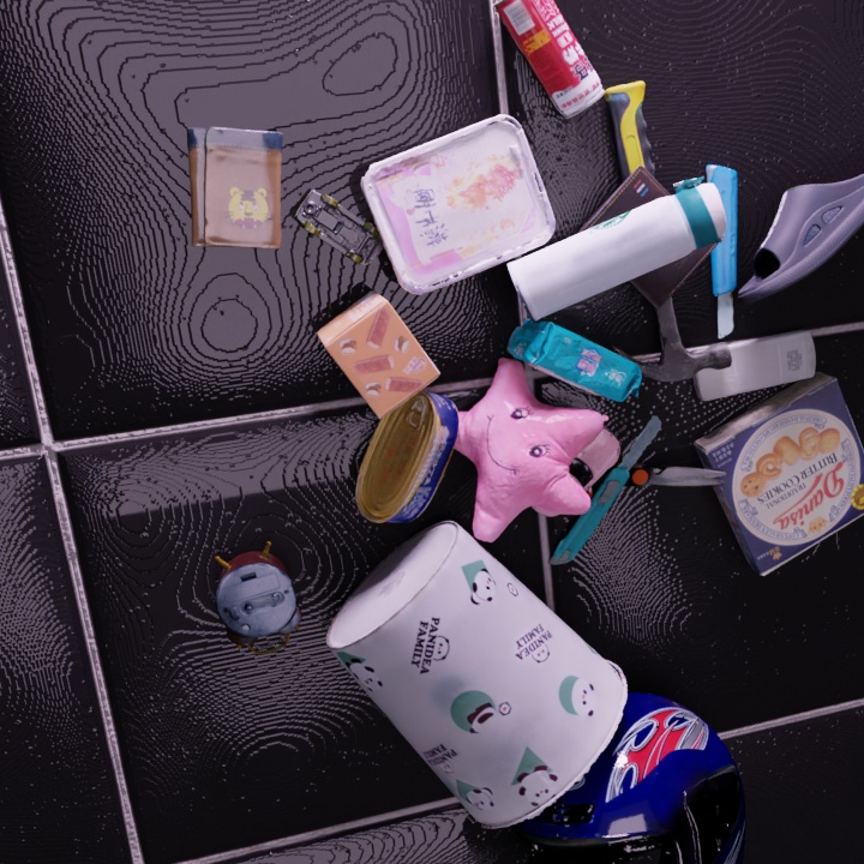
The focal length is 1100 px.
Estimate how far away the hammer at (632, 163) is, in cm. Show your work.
Edges: (620, 83), (692, 377)
Physical span parallel to the image plane ≈ 32.8 cm
Span in pixels = √((692 - 620)² + (377 - 83)²) = 303 px
Distance = focal length · physical span / span in pixels = 1100 · 32.8 / 303 = 119.1 cm
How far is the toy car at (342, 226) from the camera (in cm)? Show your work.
Edges: (301, 202), (378, 254)
Physical span parallel to the image plane ≈ 9.3 cm
Span in pixels = √((378 - 301)² + (254 - 202)²) = 93 px
Distance = focal length · physical span / span in pixels = 1100 · 9.3 / 93 = 110.0 cm
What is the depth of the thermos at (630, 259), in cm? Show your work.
Edges: (518, 293), (724, 205)
Physical span parallel to the image plane ≈ 22.9 cm
Span in pixels = √((724 - 518)² + (293 - 205)²) = 224 px
Distance = focal length · physical span / span in pixels = 1100 · 22.9 / 224 = 112.5 cm
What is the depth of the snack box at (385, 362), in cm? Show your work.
Edges: (346, 310), (410, 397)
Physical span parallel to the image plane ≈ 11.0 cm
Span in pixels = √((410 - 346)² + (397 - 310)²) = 108 px
Distance = focal length · physical span / span in pixels = 1100 · 11.0 / 108 = 112.0 cm
